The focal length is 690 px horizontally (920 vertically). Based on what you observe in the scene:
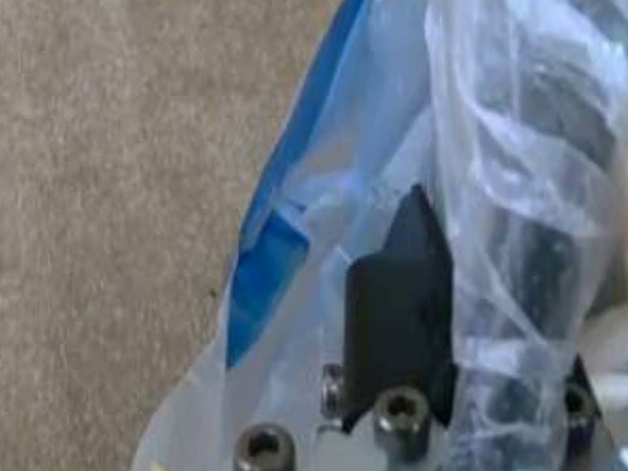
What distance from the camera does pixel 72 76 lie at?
51.8 cm

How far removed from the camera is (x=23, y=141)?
49.2cm

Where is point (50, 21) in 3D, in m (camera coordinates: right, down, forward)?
(-0.196, -0.120, 0.535)

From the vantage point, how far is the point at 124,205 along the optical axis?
0.483 meters

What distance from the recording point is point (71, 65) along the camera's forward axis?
522 millimetres

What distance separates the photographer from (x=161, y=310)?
1.499ft

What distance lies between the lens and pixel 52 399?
1.398 ft

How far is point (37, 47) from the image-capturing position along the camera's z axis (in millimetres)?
524

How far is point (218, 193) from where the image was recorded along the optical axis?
497 millimetres

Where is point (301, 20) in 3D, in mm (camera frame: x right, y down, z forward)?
(-9, -131, 565)

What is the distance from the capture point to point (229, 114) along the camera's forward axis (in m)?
0.523

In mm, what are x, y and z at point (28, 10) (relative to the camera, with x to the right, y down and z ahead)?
(-213, -127, 537)
